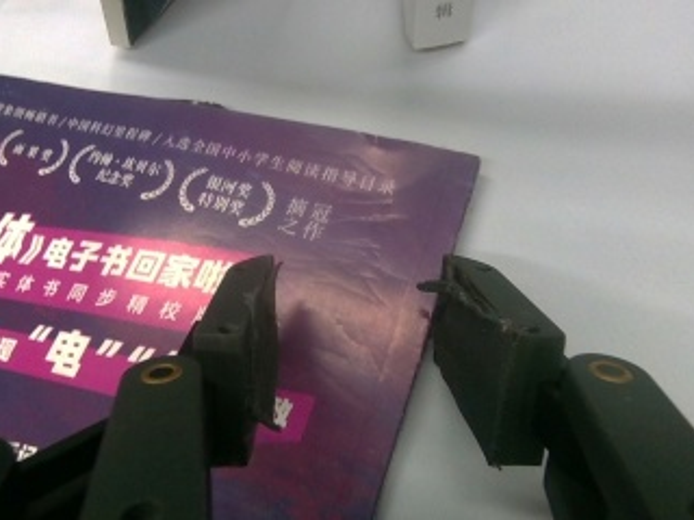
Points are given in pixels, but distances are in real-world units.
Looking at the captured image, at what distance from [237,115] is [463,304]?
93mm

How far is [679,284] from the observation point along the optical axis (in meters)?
0.106

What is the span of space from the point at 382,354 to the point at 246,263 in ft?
0.125

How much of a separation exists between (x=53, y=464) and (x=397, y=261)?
0.264 ft

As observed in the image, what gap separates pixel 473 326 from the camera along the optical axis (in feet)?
0.257

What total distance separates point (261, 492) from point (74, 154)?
11.9 cm

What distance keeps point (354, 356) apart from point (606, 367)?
0.054 meters

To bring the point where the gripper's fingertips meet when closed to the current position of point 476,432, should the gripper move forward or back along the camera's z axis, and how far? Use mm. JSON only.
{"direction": "back", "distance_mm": 34}

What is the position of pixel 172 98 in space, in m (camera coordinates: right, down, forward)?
(-0.061, -0.057, 0.161)

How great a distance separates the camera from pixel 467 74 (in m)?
0.140

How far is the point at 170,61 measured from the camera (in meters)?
0.170

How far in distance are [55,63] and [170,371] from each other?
0.178 m

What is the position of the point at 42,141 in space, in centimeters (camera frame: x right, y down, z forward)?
(-10.3, -4.0, 15.2)

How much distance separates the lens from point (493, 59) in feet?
0.462

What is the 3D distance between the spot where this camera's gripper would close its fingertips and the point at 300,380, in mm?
25

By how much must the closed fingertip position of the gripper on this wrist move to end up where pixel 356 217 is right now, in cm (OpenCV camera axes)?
(0.1, -1.8, 0.8)

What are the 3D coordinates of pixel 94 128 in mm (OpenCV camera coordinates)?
(-83, -43, 149)

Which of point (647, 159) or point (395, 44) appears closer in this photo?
point (647, 159)

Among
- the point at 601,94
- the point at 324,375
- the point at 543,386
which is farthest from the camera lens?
the point at 601,94

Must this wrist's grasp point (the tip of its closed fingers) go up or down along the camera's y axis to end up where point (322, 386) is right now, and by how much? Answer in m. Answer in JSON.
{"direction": "down", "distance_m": 0.022}

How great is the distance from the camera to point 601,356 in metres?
0.071

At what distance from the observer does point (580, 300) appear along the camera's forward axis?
109 mm

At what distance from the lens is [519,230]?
118 millimetres

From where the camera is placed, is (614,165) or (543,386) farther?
(614,165)

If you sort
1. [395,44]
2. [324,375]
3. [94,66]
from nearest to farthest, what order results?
[324,375]
[395,44]
[94,66]

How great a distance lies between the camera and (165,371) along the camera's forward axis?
6.8 cm

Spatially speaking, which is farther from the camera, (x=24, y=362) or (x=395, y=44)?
(x=395, y=44)
